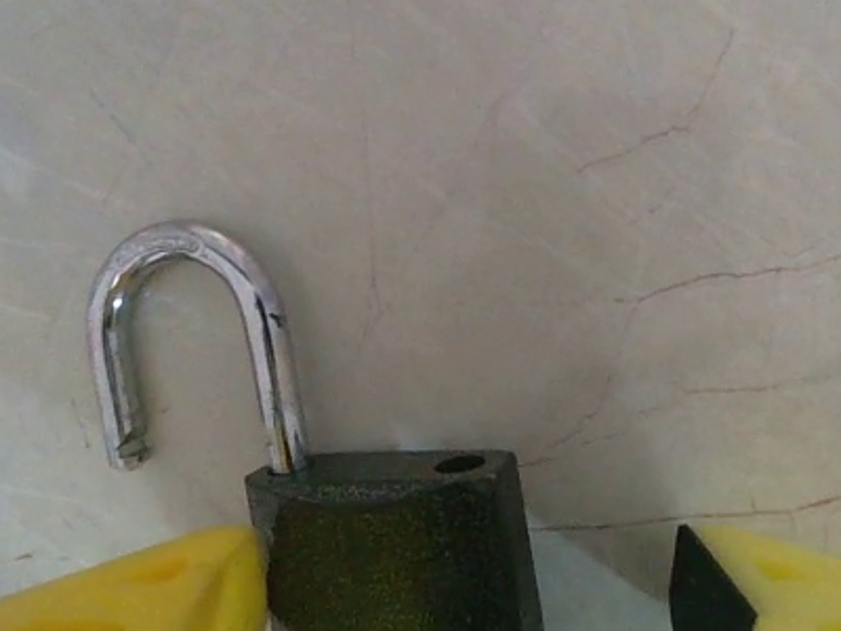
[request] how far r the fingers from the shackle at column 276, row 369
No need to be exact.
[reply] Approximately 3 centimetres
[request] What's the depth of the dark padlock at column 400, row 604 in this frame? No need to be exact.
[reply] Approximately 9 centimetres
